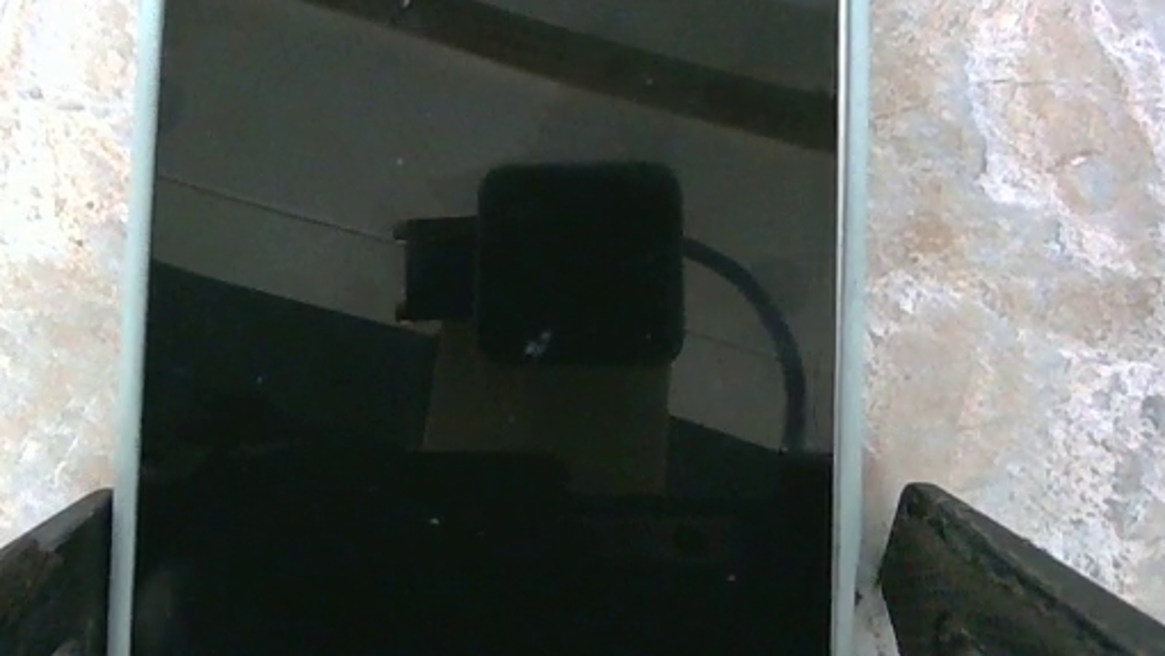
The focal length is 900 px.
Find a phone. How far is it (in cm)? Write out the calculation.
Pixel: (487, 236)
Edges: (134, 231), (860, 241)
Apparent span = sqrt((860 - 134)**2 + (241 - 231)**2) = 726 px
Real span ~ 7.4 cm
Distance = focal length * real span / apparent span = 900 * 7.4 / 726 = 9.2 cm
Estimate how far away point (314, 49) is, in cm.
9.2
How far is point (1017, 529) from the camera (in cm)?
9.7
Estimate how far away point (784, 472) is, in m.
0.088
